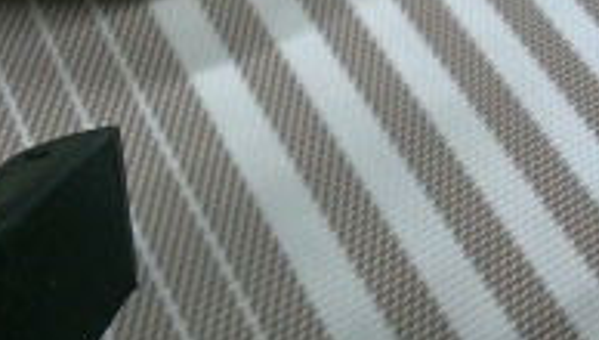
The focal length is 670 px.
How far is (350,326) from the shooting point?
140 mm

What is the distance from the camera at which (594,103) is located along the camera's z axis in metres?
0.161

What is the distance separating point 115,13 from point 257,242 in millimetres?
71

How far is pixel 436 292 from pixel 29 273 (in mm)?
91

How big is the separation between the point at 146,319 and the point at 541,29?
120mm

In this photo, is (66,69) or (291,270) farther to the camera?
(66,69)

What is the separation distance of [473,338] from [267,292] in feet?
0.145

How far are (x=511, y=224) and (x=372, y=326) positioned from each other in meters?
0.039

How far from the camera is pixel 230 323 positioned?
0.141 metres

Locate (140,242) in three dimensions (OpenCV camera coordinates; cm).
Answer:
(-3.3, 1.5, 14.9)

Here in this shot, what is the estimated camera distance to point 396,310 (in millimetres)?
141

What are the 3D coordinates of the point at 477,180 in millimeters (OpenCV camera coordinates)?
(42, 3, 153)

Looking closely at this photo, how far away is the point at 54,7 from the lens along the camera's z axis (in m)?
0.175

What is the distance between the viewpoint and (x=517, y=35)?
170 millimetres

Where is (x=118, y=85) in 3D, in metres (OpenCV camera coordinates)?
(-0.042, -0.020, 0.165)

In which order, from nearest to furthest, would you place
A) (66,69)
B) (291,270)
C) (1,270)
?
1. (1,270)
2. (291,270)
3. (66,69)

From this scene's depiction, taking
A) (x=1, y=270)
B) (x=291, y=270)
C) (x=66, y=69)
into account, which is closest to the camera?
(x=1, y=270)

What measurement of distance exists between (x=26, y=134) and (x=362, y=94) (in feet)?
0.253

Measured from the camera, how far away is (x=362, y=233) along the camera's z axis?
0.148m

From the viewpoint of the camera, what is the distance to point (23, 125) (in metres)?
0.161

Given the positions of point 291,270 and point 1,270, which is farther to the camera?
point 291,270

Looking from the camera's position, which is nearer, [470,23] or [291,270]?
[291,270]

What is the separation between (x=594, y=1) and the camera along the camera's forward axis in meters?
0.175
